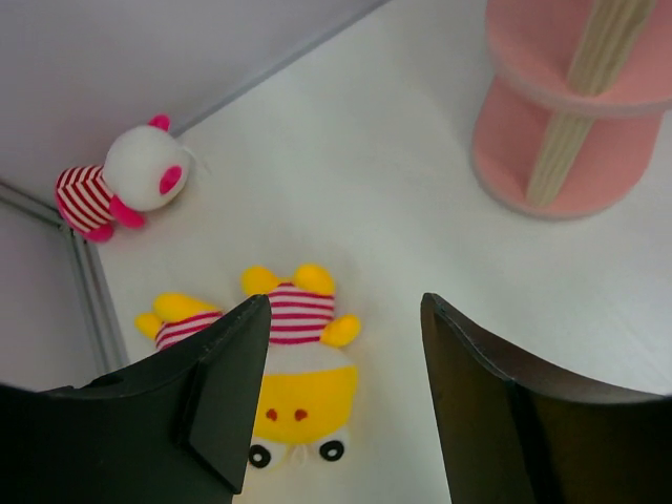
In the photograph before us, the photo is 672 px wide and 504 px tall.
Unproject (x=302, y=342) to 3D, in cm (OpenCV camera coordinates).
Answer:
(-3.7, 8.8, 40.0)

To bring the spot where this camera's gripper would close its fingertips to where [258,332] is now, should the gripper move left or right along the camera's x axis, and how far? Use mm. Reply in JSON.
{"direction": "left", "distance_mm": 27}

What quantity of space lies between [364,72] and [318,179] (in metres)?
0.175

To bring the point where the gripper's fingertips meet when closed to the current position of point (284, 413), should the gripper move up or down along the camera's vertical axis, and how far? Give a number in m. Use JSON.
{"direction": "down", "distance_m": 0.124}

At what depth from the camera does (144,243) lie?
571mm

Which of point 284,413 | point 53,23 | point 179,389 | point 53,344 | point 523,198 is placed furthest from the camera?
point 53,344

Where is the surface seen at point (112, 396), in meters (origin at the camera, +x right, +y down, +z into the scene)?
(-0.032, 0.020, 0.056)

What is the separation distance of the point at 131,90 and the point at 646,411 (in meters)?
0.658

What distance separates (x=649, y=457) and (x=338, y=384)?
1.169 feet

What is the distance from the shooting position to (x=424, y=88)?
1.781 ft

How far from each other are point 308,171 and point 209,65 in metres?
0.223

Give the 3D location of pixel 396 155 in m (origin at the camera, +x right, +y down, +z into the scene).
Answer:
(0.069, -0.122, 0.518)

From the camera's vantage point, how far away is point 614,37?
23.1cm

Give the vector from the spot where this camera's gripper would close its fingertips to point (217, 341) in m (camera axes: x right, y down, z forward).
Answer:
(-0.030, 0.002, -0.052)

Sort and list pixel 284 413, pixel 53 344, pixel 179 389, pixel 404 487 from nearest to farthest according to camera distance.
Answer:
pixel 179 389 < pixel 284 413 < pixel 404 487 < pixel 53 344

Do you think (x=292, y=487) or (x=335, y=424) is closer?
(x=335, y=424)

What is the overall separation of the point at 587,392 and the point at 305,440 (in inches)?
13.77

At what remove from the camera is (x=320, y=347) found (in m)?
0.398

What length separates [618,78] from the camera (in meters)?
0.268

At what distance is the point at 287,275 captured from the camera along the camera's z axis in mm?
498

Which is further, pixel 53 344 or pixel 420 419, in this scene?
pixel 53 344

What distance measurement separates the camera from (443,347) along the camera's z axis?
0.111 meters

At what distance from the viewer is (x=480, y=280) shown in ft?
1.439

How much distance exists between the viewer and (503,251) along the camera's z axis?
44.3 cm

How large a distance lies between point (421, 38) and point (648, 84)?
0.374 m

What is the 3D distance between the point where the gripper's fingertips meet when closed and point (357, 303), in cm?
31.8

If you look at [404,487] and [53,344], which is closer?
[404,487]
